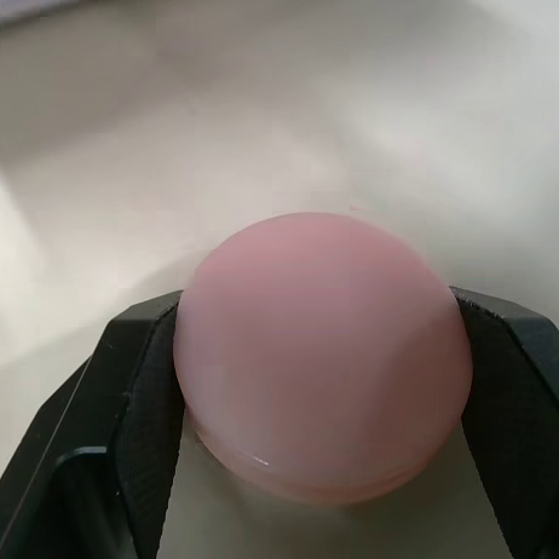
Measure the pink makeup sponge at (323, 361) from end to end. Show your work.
Physical span ≈ 5.4 cm
Edges: (281, 217), (364, 499)
Span in pixels = √((364 - 281)² + (499 - 217)²) = 294 px
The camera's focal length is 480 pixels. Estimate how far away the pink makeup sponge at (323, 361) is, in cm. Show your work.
Distance from the camera = focal length · physical span / span in pixels = 480 · 5.4 / 294 = 8.8 cm
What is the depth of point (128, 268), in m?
0.109
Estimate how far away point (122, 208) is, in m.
0.120
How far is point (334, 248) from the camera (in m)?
0.093
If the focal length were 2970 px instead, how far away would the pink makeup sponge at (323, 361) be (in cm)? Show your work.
Distance from the camera = focal length · physical span / span in pixels = 2970 · 5.4 / 294 = 54.6 cm
